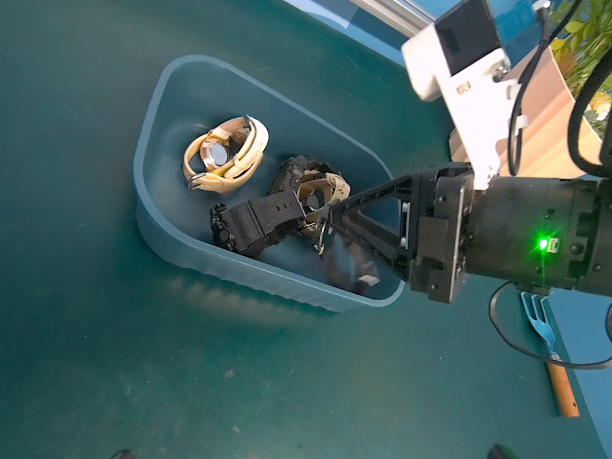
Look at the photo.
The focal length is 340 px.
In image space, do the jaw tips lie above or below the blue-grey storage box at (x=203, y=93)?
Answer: below
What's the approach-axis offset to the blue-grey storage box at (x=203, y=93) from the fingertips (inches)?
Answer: 10.2
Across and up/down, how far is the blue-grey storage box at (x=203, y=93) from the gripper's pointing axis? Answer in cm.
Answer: 9.4 left, 6.8 up
